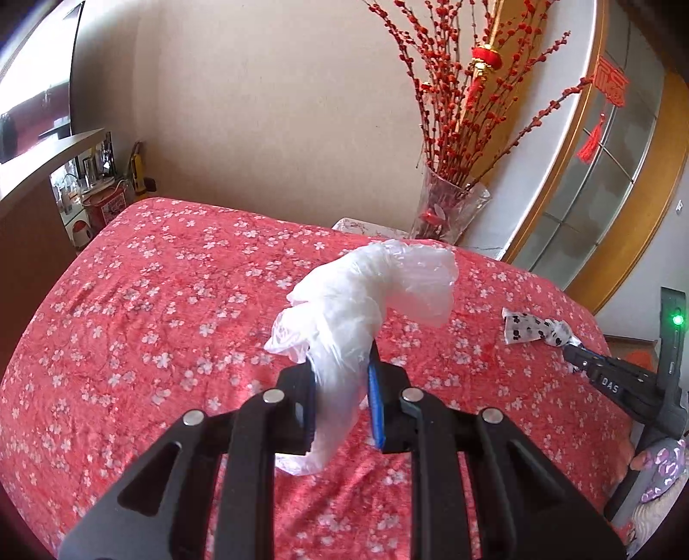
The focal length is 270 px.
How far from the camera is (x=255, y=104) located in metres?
0.585

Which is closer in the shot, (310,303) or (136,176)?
(310,303)

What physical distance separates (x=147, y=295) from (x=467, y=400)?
25.7 centimetres

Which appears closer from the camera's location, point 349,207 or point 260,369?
point 260,369

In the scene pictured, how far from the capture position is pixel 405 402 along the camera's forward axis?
0.241ft

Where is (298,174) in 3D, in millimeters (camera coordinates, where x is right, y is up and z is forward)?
(-131, 320, 740)

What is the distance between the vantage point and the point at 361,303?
116mm

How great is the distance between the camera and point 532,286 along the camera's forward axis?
0.265 meters

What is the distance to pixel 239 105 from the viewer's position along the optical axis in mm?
585

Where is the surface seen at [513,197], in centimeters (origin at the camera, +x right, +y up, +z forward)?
(57.3, 28.1, 71.8)

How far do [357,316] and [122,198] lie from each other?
0.911m

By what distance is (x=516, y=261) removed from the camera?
4.163ft

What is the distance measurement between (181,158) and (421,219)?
0.773 m

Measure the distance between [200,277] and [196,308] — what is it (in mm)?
32

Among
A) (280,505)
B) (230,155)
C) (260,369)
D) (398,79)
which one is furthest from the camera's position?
(230,155)

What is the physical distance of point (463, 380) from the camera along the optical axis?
0.175 meters

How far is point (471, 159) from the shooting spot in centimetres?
37.4
